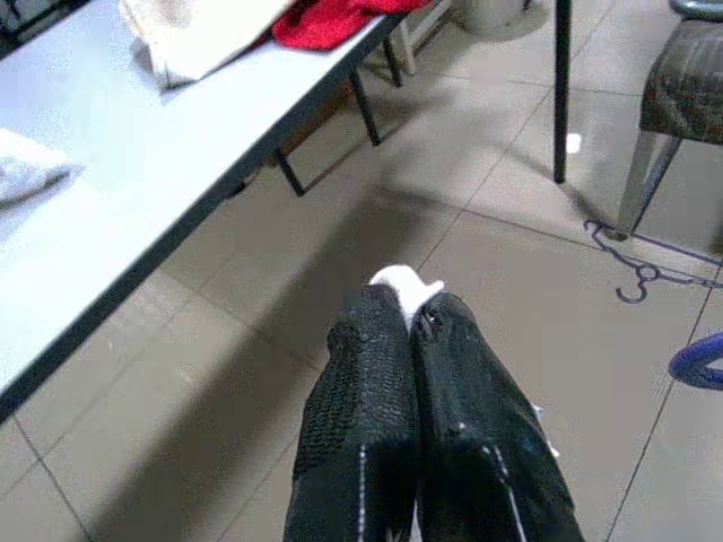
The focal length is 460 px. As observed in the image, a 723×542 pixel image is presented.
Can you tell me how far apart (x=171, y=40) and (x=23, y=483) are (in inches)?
45.06

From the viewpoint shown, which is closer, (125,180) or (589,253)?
(125,180)

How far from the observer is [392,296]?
0.283 feet

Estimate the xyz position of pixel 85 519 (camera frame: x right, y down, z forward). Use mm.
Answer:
(-592, 529, 959)

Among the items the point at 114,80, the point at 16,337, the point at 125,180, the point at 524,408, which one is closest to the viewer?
the point at 524,408

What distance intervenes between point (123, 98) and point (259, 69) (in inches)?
6.14

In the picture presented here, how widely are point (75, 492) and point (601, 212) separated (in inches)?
52.59

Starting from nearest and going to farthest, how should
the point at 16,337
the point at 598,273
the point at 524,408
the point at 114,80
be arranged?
the point at 524,408
the point at 16,337
the point at 114,80
the point at 598,273

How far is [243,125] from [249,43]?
0.13 meters

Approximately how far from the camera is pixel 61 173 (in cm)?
37.7

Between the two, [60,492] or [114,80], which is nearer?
[114,80]

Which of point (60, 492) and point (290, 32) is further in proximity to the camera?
point (60, 492)

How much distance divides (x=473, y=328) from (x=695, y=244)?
1075 mm

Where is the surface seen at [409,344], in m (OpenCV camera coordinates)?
(0.007, 0.013, 0.076)

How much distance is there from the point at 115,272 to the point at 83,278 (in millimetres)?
24

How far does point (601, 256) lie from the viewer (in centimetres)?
98.1

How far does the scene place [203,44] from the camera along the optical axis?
0.44m

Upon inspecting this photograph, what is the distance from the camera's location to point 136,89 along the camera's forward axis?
451mm

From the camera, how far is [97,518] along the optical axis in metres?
0.95

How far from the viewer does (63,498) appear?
101.3 cm

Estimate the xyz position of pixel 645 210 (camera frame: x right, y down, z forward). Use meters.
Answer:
(0.614, -0.126, 1.015)

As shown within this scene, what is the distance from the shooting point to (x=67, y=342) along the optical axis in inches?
10.05

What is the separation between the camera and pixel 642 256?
95.4 centimetres
